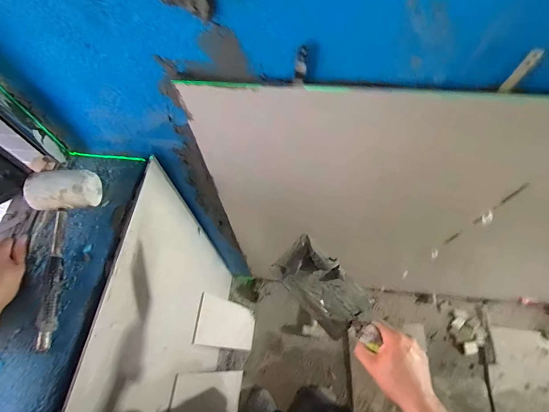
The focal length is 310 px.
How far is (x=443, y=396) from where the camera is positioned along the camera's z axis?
4.189 ft

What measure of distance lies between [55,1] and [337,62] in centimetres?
34.1

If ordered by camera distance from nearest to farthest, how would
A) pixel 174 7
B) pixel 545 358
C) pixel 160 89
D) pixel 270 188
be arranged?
pixel 174 7, pixel 160 89, pixel 270 188, pixel 545 358

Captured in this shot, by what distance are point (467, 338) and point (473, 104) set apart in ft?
3.64

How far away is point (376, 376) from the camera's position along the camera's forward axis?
44.5 cm

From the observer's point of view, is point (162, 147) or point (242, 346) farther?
point (242, 346)

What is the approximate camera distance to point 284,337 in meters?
1.38

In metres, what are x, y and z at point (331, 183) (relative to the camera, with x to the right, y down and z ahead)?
(0.151, -0.061, 0.824)

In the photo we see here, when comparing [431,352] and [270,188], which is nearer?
[270,188]

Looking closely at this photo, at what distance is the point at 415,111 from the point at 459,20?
0.44 m

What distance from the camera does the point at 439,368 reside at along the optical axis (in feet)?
4.26

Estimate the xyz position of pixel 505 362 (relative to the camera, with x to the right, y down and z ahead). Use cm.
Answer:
(100.0, 67.6, 133.6)

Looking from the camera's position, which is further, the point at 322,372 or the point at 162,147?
the point at 322,372

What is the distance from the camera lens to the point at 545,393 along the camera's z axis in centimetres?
126.9

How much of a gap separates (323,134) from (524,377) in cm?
139.8

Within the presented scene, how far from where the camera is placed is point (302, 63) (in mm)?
399

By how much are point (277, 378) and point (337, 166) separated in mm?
1001

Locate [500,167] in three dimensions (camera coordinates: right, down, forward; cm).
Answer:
(50.7, -8.7, 69.5)

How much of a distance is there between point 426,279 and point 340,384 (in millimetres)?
649

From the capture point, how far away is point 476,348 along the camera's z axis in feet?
4.36

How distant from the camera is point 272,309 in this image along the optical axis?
1444mm

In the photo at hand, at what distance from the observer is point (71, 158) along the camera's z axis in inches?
24.04

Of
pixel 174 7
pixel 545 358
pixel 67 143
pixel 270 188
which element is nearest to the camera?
pixel 174 7
